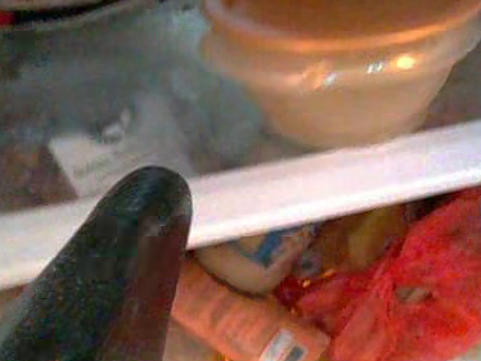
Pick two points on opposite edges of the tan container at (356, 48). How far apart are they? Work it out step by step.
Physical size ≈ 12.4 cm
Edge pixels: (202, 48), (471, 48)
Size in pixels = 471 - 202 = 269 px
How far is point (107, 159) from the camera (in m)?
0.279
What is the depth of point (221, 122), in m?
0.297
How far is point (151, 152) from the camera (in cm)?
28.2
